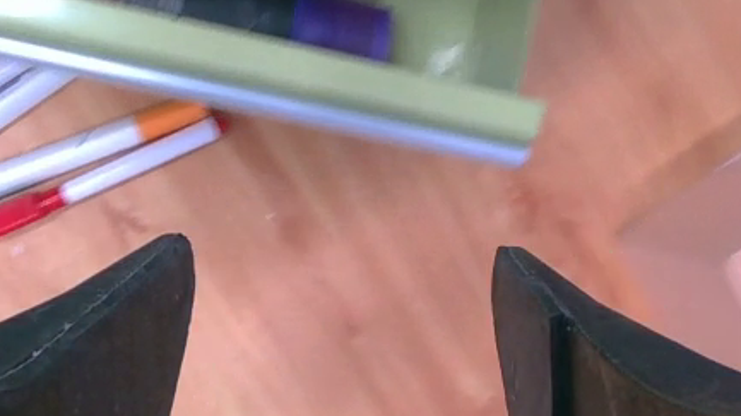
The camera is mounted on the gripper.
Measured against the claw, the red-and-white marker at (26,209) lies left.
Moving straight along its axis, the tool tip reaches the level of the red-and-white marker at (26,209) after 0.094 meters.
